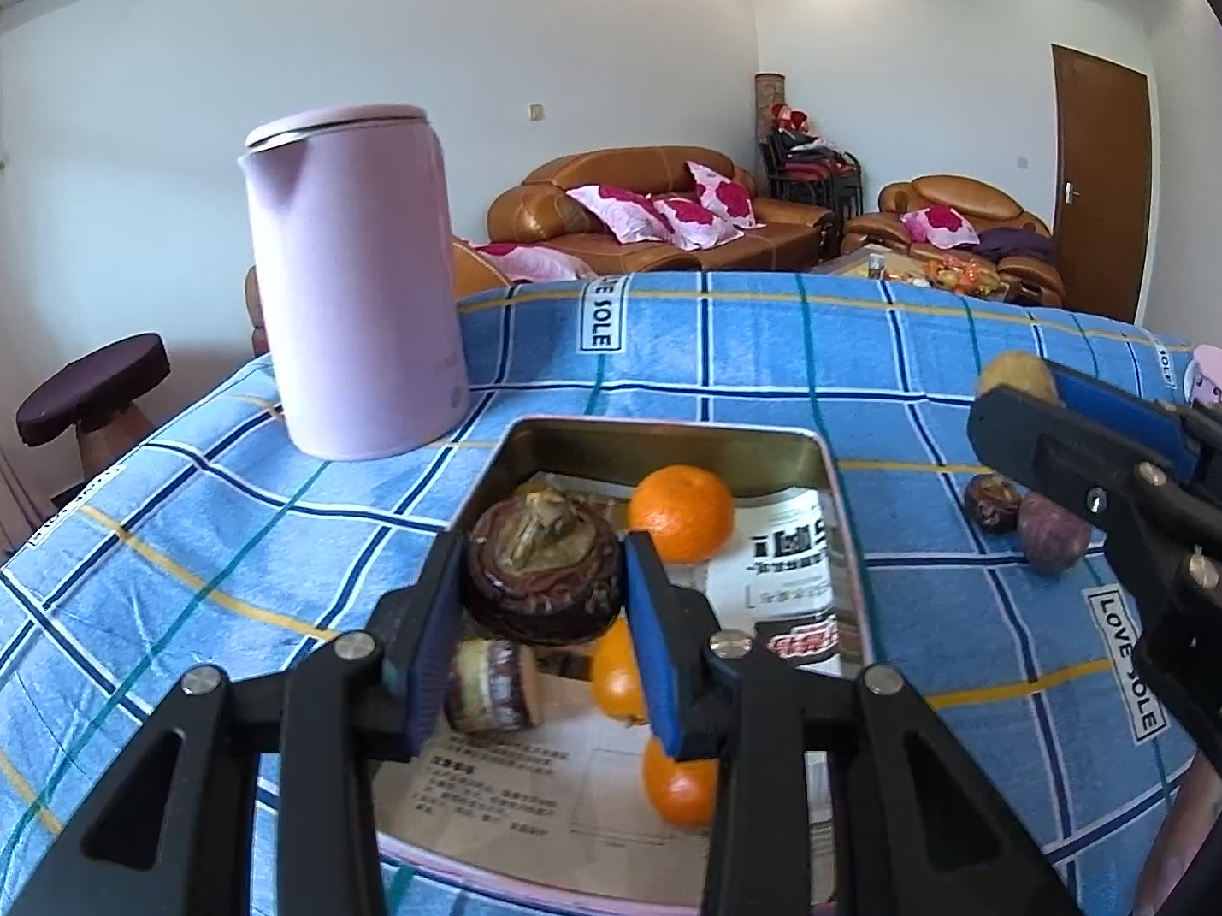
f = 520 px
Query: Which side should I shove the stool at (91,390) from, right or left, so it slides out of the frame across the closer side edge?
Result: right
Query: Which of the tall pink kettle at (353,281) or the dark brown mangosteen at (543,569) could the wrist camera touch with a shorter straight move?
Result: the dark brown mangosteen
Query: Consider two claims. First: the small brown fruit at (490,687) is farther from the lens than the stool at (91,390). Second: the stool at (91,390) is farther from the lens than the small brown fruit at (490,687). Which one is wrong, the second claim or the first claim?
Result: the first claim
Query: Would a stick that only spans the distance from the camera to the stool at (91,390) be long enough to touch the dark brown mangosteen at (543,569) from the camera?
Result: yes
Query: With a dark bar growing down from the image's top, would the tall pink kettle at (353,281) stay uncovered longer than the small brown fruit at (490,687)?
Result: no
